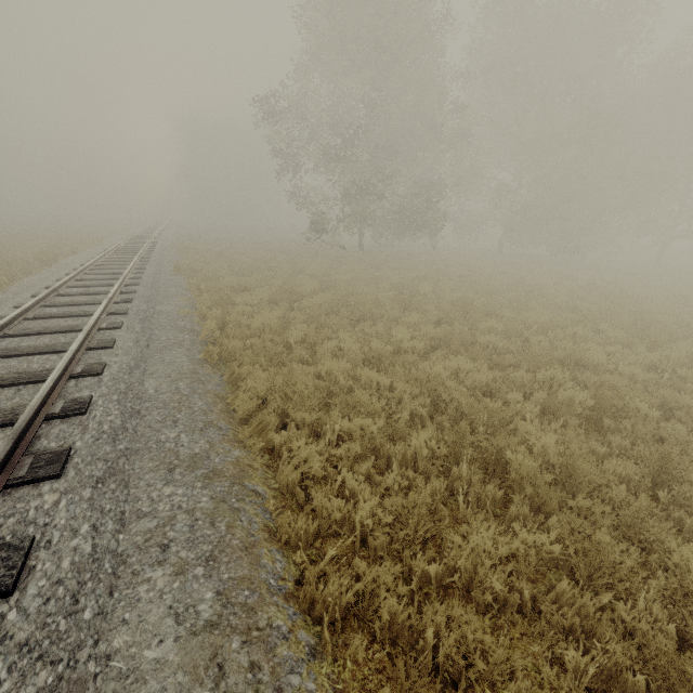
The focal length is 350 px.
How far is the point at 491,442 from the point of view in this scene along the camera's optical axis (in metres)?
4.45

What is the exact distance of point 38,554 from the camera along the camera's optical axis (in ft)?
8.66

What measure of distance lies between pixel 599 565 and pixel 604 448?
8.21 feet

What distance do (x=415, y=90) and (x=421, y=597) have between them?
89.1 ft

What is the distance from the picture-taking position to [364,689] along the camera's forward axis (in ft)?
8.15

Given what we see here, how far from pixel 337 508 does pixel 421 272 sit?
58.3ft

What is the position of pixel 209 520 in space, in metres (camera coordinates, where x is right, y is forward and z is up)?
(-1.27, 3.21, -1.61)

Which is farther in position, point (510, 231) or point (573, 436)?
point (510, 231)

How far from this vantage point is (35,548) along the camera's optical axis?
8.81ft

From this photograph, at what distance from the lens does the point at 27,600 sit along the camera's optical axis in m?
2.34

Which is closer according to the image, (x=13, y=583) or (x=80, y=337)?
(x=13, y=583)

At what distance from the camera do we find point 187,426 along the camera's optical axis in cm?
455

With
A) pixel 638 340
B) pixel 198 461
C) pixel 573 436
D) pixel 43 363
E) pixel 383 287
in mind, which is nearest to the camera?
pixel 198 461

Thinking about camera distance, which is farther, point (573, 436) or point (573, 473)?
point (573, 436)

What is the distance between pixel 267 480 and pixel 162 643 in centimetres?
201

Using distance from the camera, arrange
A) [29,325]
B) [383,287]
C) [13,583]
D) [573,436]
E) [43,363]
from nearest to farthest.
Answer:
[13,583]
[573,436]
[43,363]
[29,325]
[383,287]

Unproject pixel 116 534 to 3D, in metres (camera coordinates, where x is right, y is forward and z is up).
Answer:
(-1.98, 2.98, -1.62)

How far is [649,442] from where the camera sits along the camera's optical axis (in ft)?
18.2

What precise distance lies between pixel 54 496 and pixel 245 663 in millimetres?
2325

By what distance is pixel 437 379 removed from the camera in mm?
6652

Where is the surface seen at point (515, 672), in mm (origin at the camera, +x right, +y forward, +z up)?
(1266, 2588, -2438)

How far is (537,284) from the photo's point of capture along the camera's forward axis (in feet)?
55.7
